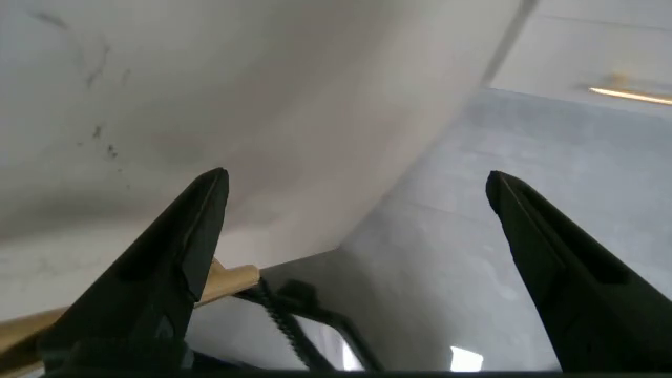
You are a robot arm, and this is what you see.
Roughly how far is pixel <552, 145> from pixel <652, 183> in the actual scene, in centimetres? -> 18.0cm
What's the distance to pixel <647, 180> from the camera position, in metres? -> 0.638m
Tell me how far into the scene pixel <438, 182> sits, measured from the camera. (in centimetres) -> 71.7cm
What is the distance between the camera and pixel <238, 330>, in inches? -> 20.5in
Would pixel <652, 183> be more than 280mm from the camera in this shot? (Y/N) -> Y
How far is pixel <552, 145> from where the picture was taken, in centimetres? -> 68.0cm
